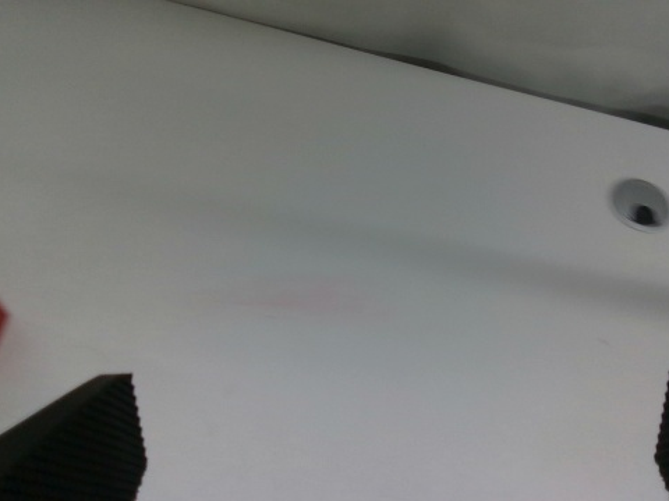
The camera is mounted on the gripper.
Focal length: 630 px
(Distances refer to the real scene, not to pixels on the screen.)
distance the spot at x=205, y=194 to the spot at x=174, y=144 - 5 centimetres
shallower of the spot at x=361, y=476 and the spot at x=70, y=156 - the spot at x=361, y=476
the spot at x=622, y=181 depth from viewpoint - 55 centimetres
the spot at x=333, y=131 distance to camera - 53 centimetres
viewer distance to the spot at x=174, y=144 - 51 centimetres
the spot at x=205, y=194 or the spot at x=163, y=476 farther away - the spot at x=205, y=194
